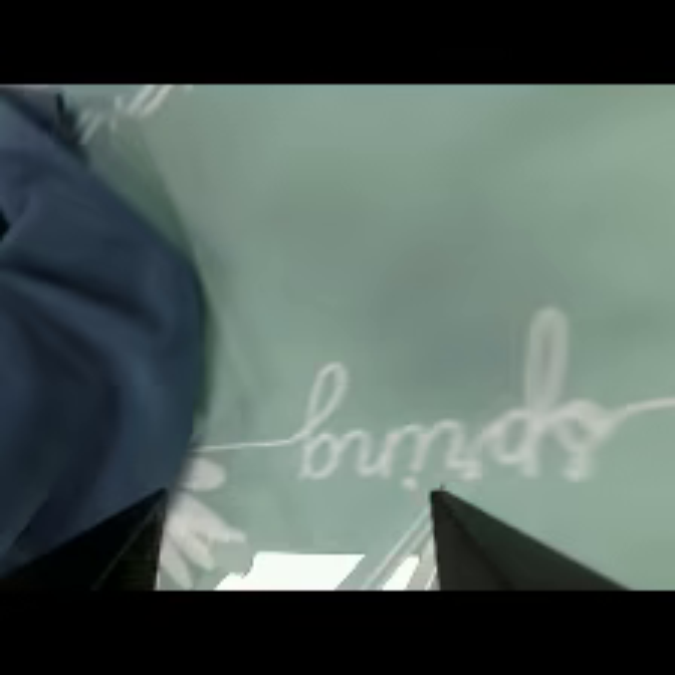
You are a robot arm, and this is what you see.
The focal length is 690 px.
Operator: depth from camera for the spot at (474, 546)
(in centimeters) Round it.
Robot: Around 16 centimeters
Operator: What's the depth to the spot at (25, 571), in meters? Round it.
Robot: Around 0.14 meters
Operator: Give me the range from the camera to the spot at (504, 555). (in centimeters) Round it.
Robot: Around 15 centimeters
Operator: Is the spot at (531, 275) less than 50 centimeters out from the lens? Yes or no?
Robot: Yes
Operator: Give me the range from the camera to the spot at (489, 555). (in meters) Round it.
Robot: Around 0.15 meters
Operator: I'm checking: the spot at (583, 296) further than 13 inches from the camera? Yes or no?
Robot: No
